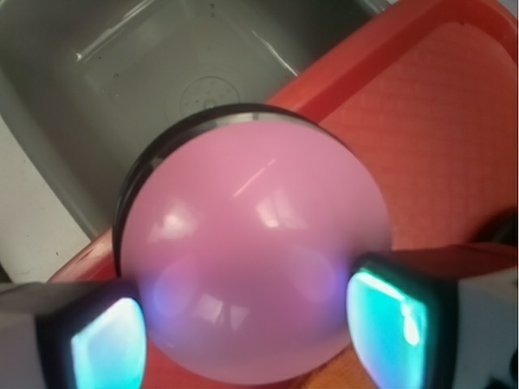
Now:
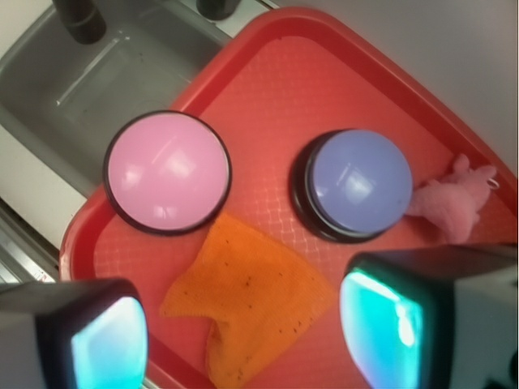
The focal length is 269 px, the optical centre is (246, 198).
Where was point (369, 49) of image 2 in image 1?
out of view
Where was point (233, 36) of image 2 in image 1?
[381, 3]
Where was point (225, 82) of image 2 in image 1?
[368, 74]
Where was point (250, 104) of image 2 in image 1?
[402, 121]
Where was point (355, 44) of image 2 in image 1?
out of view
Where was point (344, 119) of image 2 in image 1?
out of view
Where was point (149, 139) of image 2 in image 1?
[237, 170]
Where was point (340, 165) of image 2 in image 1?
out of view
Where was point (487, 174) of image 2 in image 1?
out of view
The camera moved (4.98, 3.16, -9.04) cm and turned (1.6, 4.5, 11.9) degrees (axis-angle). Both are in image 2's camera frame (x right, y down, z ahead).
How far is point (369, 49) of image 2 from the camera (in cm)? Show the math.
Match in image 1: out of view, so can't triangulate
Depth ≈ 21.4 cm
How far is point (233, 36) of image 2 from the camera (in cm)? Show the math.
Match in image 1: (381, 3)
Lens distortion: too large to triangulate
Depth ≈ 22.9 cm
